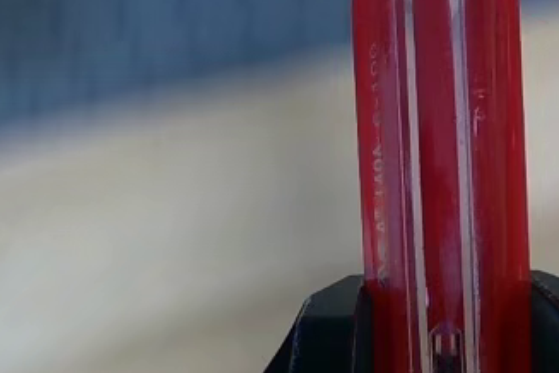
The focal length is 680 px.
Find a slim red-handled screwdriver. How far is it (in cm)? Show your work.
Pixel: (436, 2)
Edges: (371, 295), (528, 288)
Apparent span = sqrt((528 - 371)^2 + (295 - 288)^2) = 157 px
True span ≈ 2.2 cm
Depth = focal length * true span / apparent span = 680 * 2.2 / 157 = 9.5 cm
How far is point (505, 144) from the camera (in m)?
0.09
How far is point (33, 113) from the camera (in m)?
0.31
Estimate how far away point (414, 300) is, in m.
0.09
